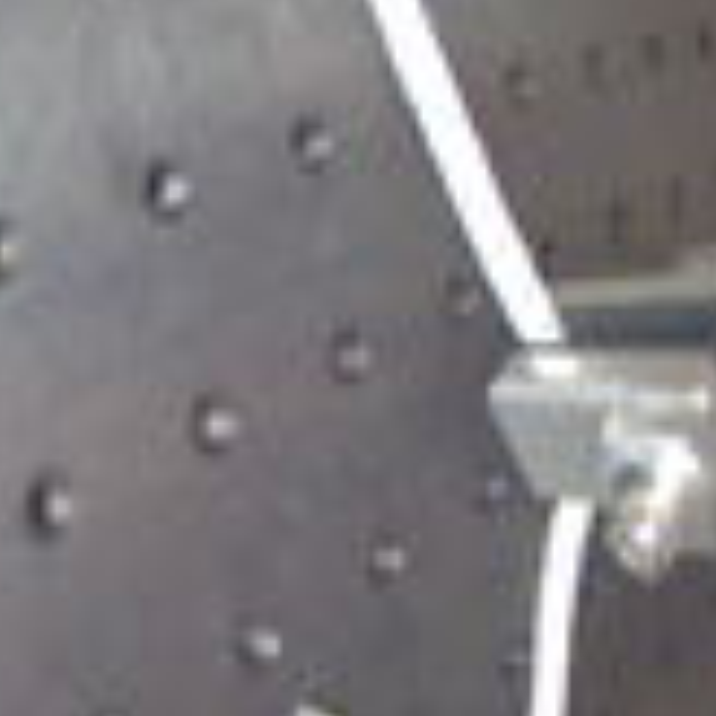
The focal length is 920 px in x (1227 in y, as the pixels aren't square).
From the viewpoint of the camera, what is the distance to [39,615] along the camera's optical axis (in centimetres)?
10.8

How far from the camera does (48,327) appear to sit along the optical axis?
0.110 m

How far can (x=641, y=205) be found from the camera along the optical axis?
0.191 m

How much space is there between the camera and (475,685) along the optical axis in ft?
0.513

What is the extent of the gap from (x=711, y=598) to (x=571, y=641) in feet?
0.187

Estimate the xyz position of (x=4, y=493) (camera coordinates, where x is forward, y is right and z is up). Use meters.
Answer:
(0.106, -0.043, -0.012)

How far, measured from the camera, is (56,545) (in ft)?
0.360

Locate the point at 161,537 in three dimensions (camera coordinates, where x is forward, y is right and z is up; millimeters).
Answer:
(119, -26, -18)

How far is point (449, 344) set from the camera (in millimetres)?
153

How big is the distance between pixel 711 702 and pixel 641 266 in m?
0.085

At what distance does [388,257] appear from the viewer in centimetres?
14.5

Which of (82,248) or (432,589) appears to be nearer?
(82,248)

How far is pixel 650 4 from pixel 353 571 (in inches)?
4.82

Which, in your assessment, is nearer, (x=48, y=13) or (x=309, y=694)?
(x=48, y=13)

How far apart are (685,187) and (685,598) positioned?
0.071 meters

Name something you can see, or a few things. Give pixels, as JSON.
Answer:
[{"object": "cable", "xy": [449, 152]}]

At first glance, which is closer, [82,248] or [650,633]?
[82,248]

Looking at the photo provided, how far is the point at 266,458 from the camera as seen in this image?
13.0 cm
